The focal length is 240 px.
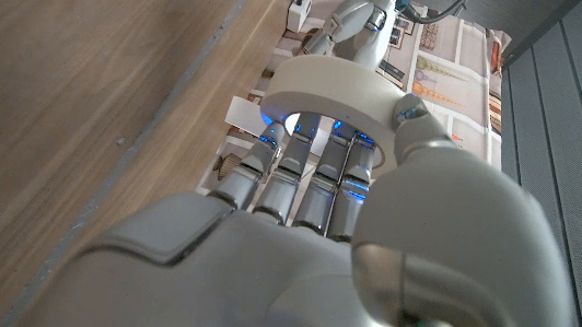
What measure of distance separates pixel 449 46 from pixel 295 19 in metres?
0.615

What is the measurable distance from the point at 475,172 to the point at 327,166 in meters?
0.079

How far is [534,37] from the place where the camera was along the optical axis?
5.486ft

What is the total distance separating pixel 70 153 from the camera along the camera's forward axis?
27.5 centimetres

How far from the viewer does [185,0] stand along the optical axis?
358 millimetres

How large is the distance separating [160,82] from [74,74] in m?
0.120

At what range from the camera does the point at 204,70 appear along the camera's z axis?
0.466 metres

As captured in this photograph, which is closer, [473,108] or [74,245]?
[74,245]

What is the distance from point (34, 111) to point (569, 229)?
6.003ft

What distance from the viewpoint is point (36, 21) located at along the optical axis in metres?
0.211

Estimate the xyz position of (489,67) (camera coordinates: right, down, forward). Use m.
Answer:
(0.797, -0.357, 0.906)

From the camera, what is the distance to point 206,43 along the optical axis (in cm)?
44.2

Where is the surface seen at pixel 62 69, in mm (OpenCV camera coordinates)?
(-200, -76, 241)

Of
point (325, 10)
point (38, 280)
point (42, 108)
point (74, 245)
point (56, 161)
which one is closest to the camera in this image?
point (42, 108)

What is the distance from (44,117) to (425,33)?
1.117 metres

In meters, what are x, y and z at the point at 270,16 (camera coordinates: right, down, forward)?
(-0.052, -0.377, 0.701)

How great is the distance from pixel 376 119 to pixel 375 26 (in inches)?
9.58

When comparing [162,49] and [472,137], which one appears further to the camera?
[472,137]

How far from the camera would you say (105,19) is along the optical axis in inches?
10.30

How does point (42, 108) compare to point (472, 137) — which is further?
point (472, 137)

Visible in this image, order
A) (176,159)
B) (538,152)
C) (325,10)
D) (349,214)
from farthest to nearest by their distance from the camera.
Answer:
(538,152) > (325,10) > (176,159) > (349,214)

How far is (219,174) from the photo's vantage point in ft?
2.097

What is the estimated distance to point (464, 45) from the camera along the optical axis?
3.067 ft
